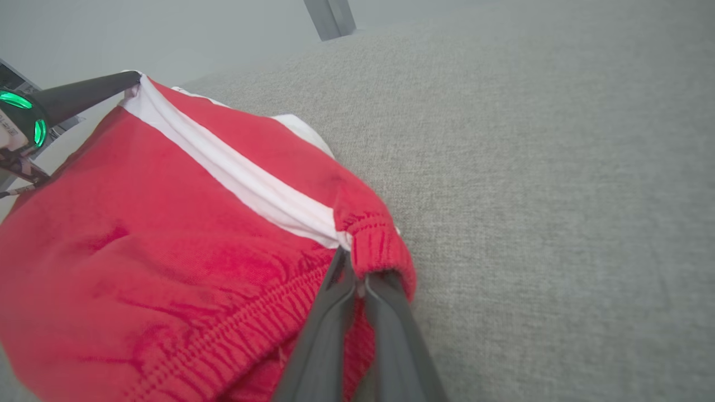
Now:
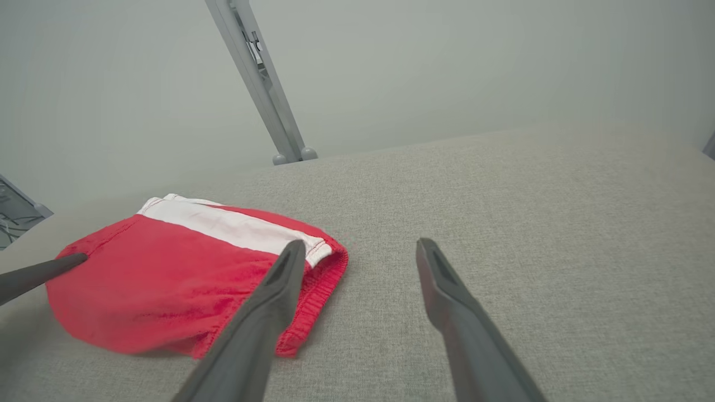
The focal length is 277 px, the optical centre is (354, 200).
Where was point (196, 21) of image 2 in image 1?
out of view
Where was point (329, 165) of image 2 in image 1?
[397, 32]
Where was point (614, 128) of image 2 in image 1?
out of view
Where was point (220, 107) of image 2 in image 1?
out of view
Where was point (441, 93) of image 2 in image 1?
out of view
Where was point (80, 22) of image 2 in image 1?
out of view
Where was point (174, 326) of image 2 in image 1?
[88, 333]
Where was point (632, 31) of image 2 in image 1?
out of view
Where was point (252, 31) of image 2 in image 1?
out of view
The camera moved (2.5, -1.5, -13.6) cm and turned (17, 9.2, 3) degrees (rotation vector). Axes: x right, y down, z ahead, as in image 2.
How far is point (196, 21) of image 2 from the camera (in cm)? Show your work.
Match in image 1: out of view, so can't triangulate
Depth by eye ≈ 51.4 cm
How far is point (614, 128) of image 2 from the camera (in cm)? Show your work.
Match in image 1: out of view, so can't triangulate
Depth by eye ≈ 32.0 cm
